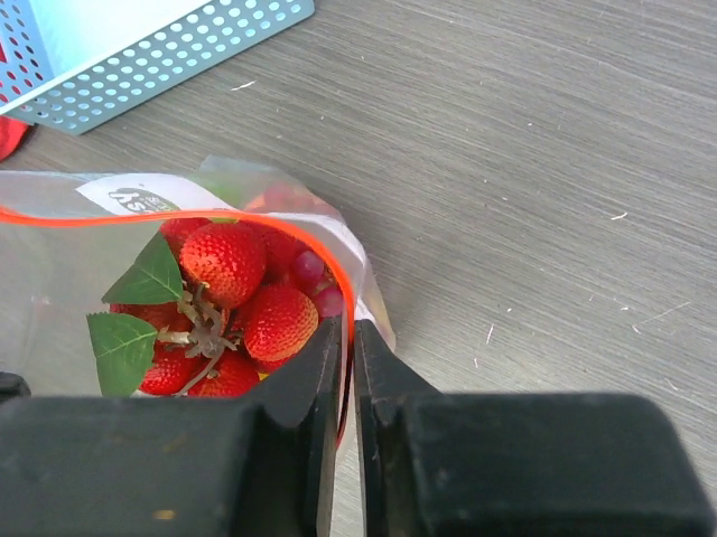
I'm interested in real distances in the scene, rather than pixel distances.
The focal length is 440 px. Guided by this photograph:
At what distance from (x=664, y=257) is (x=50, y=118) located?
1.738 feet

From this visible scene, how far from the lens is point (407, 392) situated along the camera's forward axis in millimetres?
85

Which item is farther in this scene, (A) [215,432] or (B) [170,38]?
(B) [170,38]

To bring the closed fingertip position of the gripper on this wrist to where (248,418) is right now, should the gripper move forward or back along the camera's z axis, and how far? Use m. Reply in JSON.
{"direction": "back", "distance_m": 0.109}

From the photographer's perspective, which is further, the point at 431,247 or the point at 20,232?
the point at 20,232

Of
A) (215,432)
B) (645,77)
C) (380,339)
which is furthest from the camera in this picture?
(645,77)

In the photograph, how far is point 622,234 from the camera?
0.344 m

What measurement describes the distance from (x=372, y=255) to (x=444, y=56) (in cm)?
18.1

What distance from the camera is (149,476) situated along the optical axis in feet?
0.103

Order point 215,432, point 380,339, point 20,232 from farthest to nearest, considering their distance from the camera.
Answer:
point 20,232, point 380,339, point 215,432

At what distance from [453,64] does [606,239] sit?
0.192 metres

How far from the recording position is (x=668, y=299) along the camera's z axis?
0.337 metres

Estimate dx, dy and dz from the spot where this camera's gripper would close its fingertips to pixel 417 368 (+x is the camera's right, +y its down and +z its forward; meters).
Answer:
(0.057, 0.062, 0.221)

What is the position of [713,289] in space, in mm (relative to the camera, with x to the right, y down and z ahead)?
(274, 12, 331)

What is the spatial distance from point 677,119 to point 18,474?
435 millimetres

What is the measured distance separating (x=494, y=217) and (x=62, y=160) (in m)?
0.423

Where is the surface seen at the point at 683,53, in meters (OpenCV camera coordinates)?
(0.258, -0.172, 0.339)

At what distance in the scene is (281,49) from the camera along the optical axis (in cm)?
40.0

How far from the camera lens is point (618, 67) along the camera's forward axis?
34.7 cm

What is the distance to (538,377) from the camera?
1.157 ft

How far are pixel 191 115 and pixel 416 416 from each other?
43.8 centimetres

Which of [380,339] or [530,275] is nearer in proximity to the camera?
[380,339]

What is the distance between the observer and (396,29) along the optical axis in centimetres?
38.1

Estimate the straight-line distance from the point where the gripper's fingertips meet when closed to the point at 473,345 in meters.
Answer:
0.240

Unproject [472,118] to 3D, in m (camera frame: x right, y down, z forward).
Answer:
(0.100, -0.130, 0.367)

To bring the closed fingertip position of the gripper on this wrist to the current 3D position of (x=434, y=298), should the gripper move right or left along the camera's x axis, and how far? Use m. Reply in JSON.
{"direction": "right", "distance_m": 0.071}

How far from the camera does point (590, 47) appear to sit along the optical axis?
35.1 cm
